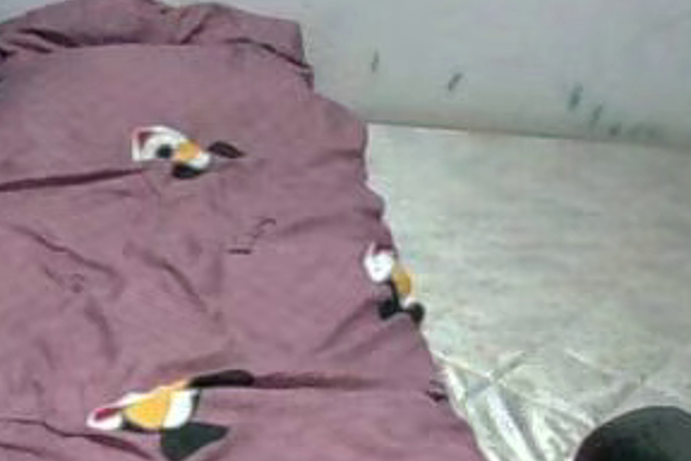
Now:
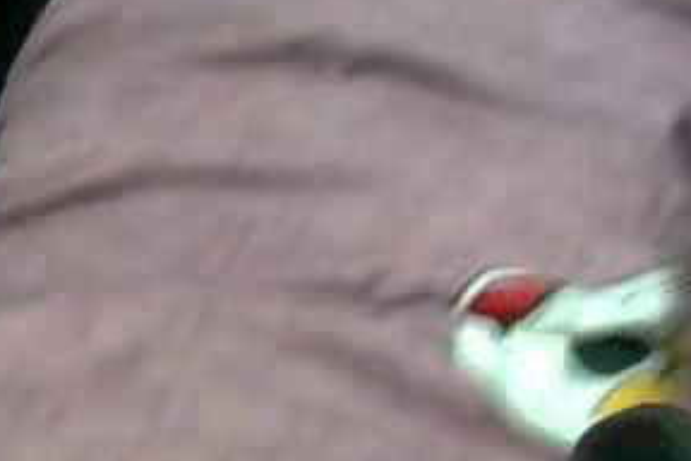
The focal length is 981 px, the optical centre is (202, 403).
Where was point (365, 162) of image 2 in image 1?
out of view
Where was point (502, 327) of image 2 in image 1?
out of view
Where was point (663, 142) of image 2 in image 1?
out of view
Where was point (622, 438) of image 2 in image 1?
on the gripper
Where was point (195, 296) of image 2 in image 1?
out of view
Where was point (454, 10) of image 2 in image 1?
out of view
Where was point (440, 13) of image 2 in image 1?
out of view
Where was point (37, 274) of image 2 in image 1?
out of view
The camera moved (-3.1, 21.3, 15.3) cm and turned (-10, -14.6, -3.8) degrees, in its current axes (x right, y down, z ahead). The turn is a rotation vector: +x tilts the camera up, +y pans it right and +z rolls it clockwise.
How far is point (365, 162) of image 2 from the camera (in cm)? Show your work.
Match in image 1: out of view, so can't triangulate
Depth by eye ~ 32.0 cm
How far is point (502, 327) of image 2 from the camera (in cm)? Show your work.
Match in image 1: out of view, so can't triangulate
Depth by eye ~ 25.9 cm
